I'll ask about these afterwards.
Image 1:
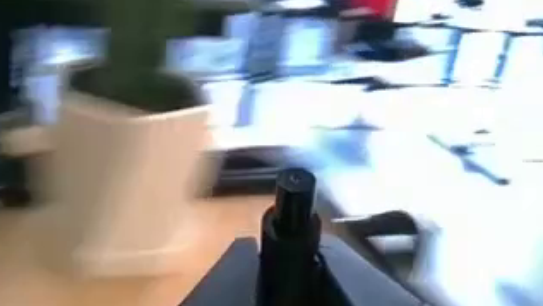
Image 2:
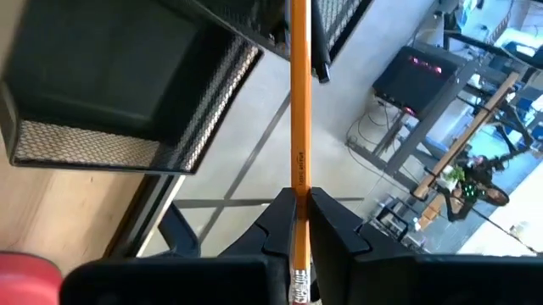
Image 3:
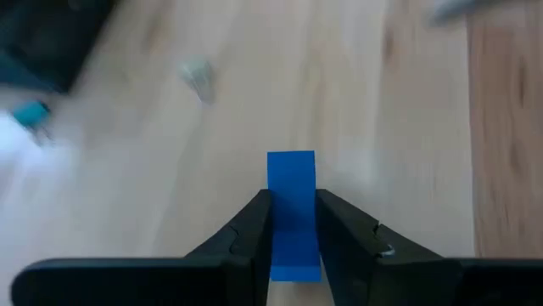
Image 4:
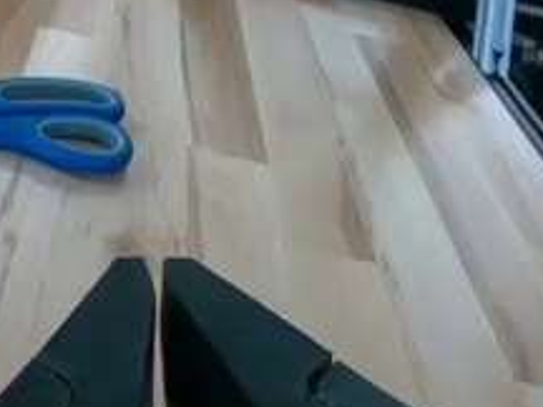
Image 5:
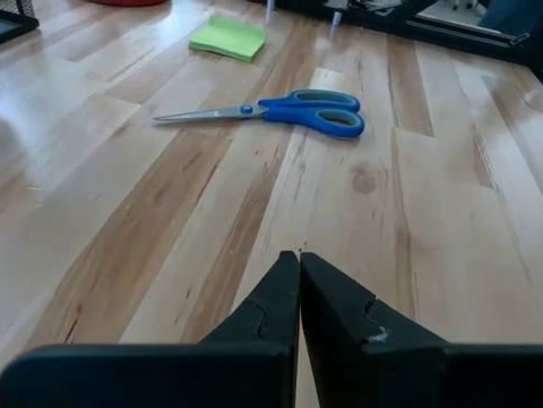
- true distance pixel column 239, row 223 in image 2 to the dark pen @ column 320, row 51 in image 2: 2.33 meters
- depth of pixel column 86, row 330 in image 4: 0.08 meters
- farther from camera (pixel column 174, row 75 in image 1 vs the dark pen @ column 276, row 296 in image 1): pixel column 174, row 75 in image 1
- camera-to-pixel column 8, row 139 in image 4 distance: 0.35 meters
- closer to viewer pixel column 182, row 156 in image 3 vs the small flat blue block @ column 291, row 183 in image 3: the small flat blue block @ column 291, row 183 in image 3
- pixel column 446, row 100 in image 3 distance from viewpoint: 0.14 meters
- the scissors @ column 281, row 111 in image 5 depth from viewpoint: 0.33 meters
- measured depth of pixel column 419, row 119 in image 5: 0.38 meters
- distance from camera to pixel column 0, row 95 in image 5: 0.30 meters
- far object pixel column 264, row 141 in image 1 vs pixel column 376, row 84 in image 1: pixel column 376, row 84 in image 1
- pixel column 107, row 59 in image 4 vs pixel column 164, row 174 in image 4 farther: pixel column 107, row 59 in image 4
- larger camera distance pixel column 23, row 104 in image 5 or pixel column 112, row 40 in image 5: pixel column 112, row 40 in image 5
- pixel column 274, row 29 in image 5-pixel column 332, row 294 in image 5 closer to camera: pixel column 332, row 294 in image 5
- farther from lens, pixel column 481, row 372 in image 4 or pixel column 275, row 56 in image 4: pixel column 275, row 56 in image 4
